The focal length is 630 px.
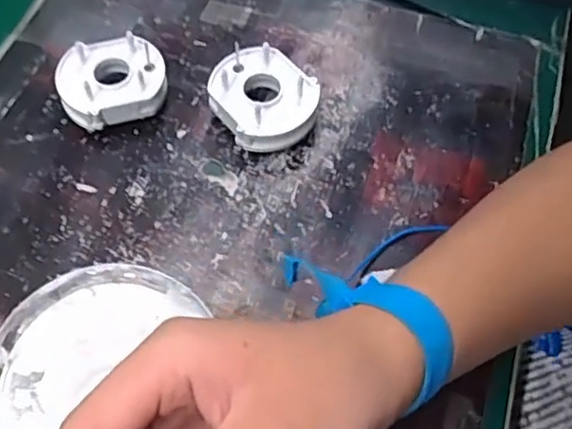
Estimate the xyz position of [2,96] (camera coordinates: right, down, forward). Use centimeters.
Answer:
(-19.9, -8.3, 42.0)

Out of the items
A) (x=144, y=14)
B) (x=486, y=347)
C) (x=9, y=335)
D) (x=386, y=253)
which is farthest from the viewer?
(x=144, y=14)

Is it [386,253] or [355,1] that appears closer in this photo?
[386,253]

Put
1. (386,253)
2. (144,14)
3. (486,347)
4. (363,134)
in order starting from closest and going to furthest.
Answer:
1. (486,347)
2. (386,253)
3. (363,134)
4. (144,14)

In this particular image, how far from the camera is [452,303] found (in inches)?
11.97

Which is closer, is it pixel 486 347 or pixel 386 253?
pixel 486 347

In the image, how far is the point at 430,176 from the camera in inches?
15.89

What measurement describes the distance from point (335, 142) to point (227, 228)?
0.094 m

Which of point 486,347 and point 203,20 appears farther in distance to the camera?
point 203,20

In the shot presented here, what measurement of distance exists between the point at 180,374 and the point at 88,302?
163mm

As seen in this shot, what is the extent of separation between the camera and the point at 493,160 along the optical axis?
1.342ft

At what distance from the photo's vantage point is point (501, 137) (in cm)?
41.8

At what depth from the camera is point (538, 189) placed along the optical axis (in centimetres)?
34.1

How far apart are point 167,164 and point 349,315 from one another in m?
0.191

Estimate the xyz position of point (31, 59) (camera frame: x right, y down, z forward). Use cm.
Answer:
(-18.6, -11.3, 43.7)

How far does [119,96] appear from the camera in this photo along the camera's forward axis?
398 millimetres

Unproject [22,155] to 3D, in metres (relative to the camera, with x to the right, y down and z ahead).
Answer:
(-0.174, -0.039, 0.399)

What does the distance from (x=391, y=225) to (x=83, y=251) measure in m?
0.185

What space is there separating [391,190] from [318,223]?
0.171 ft

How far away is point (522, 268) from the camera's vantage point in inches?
12.20

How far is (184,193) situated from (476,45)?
241 mm

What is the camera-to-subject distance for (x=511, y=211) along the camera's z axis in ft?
1.070

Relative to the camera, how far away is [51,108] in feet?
1.363
